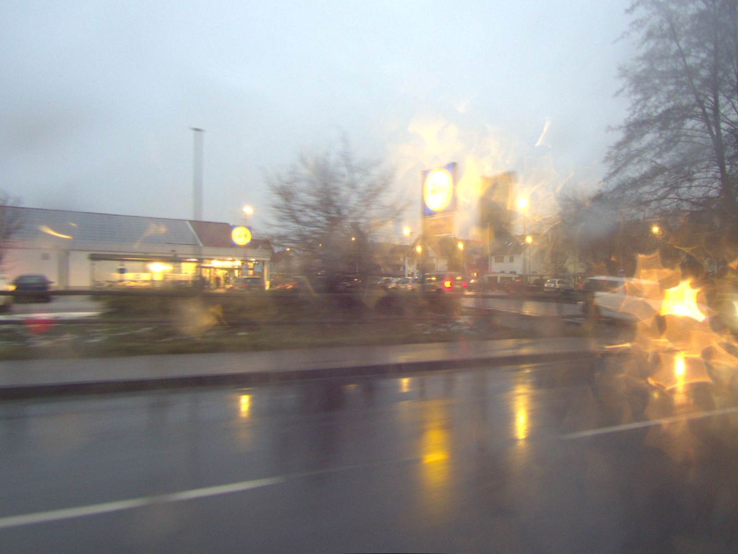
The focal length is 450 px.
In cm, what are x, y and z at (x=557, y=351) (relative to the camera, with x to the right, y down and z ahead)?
(404, 152, 947)

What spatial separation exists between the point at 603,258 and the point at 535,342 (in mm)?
17334

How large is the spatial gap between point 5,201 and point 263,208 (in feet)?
63.3

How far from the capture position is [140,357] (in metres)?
8.40

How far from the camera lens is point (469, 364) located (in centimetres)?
851

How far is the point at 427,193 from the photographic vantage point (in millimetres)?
19897

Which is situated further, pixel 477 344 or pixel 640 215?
pixel 640 215

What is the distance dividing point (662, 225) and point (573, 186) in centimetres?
845

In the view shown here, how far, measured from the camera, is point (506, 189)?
36.2ft

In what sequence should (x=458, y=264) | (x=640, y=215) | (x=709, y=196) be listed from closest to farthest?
(x=709, y=196) < (x=640, y=215) < (x=458, y=264)

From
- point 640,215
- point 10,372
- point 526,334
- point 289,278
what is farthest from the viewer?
point 640,215

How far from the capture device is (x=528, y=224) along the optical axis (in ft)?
89.7

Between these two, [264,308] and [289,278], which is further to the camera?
[289,278]

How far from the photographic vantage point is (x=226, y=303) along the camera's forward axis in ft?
52.7

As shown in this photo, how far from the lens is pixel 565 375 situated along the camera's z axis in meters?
14.6

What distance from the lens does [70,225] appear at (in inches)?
1551

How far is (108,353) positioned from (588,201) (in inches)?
958

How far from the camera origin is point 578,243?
930 inches

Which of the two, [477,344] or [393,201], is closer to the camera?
[477,344]

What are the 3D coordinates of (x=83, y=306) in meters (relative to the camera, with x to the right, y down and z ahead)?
(-8.52, 0.84, 14.18)

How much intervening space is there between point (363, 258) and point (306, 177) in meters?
3.74

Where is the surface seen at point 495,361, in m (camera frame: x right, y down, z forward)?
(2.50, 1.61, 8.83)

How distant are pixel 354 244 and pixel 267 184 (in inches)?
151
